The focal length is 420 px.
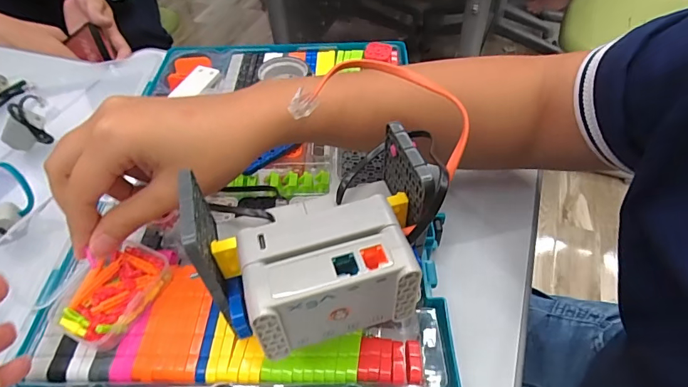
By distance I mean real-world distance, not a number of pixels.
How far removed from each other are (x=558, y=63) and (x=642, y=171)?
101 mm

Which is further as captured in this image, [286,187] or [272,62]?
[272,62]

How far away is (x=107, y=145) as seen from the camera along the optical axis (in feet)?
0.70

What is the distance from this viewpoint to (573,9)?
102.8 centimetres

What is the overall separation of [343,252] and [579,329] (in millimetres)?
360

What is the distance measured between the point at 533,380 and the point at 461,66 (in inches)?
12.11

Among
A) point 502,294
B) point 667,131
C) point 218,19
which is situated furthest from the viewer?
point 218,19

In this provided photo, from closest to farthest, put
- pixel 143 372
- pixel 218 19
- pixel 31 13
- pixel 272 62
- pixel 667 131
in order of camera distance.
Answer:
pixel 667 131
pixel 143 372
pixel 272 62
pixel 31 13
pixel 218 19

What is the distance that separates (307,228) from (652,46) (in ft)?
0.71

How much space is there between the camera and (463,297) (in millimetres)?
308

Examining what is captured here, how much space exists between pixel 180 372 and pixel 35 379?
0.08m

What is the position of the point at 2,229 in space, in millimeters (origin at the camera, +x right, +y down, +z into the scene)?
(-255, 27, 313)

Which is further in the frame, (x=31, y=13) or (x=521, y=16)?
(x=521, y=16)

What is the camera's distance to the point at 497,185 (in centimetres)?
38.1

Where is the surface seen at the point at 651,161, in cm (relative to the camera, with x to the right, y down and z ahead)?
(16.8, -1.8, 23.0)

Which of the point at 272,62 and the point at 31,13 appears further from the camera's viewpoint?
the point at 31,13

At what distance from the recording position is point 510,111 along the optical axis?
0.29m

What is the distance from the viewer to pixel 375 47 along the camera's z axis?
16.93 inches

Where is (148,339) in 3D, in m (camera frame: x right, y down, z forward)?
(-0.117, 0.088, 0.251)

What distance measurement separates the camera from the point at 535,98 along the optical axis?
0.29 meters

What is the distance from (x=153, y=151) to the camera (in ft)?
0.73

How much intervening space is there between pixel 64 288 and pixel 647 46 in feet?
1.22

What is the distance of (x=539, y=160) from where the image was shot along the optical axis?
32.0 cm
